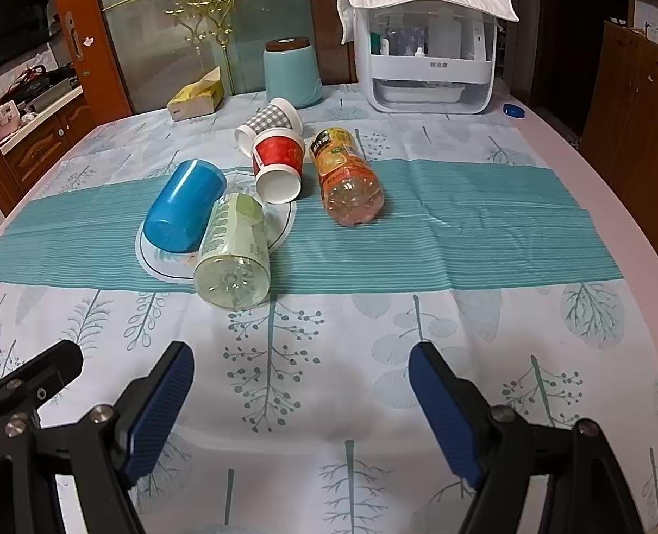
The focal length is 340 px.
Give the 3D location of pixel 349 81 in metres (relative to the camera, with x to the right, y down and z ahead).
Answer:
(0.059, -0.458, 0.730)

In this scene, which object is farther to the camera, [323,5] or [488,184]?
[323,5]

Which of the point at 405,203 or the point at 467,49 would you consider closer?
the point at 405,203

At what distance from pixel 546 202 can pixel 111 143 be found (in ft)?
2.77

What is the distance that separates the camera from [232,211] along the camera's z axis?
0.961 feet

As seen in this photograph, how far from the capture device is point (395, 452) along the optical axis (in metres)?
0.20

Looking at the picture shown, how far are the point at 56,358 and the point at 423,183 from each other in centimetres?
41.2

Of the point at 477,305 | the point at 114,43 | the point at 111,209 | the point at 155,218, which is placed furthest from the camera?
the point at 114,43

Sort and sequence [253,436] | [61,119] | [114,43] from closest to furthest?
[253,436]
[114,43]
[61,119]

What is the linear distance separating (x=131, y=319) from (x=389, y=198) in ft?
1.03

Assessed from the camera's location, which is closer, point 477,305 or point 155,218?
point 477,305

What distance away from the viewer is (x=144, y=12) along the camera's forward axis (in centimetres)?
54.2

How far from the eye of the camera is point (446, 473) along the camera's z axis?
0.617 ft

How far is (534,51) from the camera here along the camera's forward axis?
194.0cm

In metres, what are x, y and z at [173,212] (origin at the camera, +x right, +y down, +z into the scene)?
(-0.160, -0.056, 0.313)

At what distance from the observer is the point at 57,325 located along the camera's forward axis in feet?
0.91

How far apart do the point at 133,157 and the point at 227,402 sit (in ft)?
1.71

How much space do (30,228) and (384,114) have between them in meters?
0.68

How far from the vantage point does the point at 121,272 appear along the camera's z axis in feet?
1.07

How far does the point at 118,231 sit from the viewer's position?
37.8 cm

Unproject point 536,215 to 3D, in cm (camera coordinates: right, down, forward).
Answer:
(26.0, -6.2, 35.4)

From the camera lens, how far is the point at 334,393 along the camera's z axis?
0.24m

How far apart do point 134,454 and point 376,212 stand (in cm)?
32.0
